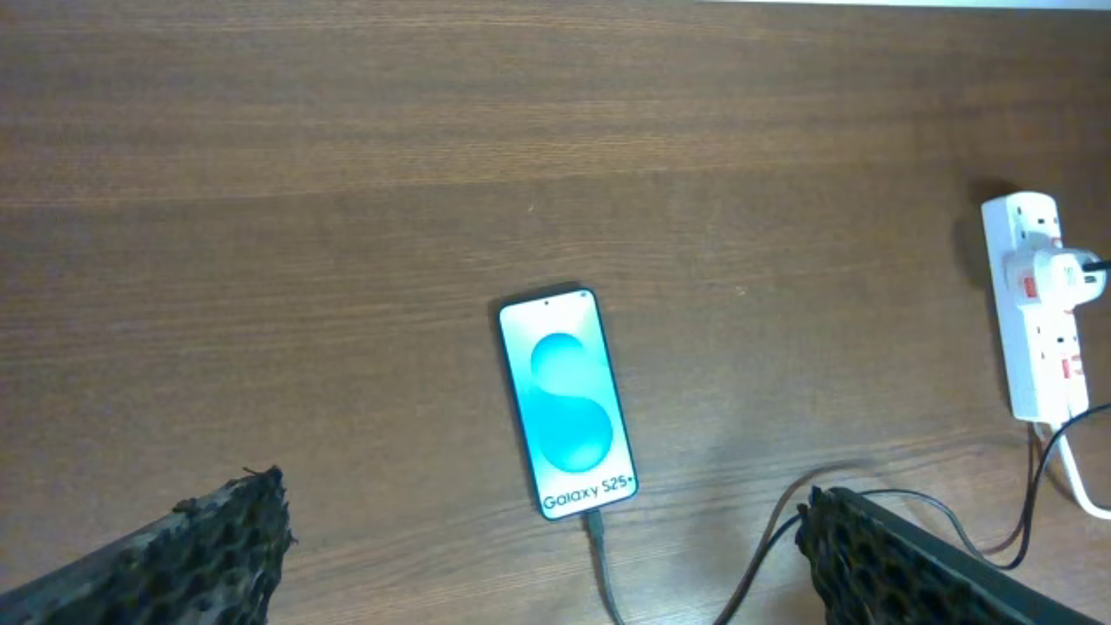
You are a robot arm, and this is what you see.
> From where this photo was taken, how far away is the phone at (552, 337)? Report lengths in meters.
~0.412 m.
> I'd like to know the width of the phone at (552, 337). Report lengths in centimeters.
~7.4 cm.
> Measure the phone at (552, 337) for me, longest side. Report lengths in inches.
~6.2 in.
